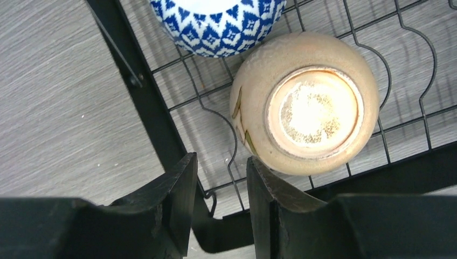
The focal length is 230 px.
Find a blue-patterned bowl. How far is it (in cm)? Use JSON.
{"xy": [216, 28], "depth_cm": 16.0}
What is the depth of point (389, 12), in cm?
20.1
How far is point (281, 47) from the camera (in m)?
0.154
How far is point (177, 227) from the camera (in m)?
0.089
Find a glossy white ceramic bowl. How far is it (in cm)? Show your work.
Position in the image: (305, 96)
Edge pixels: (238, 136), (370, 70)
Span in the image = √((370 − 238)² + (136 − 70)²) = 148 px
Actual span ≈ 9.7 cm
Distance = focal length × actual span ÷ span in the image = 230 × 9.7 ÷ 148 = 15.1 cm
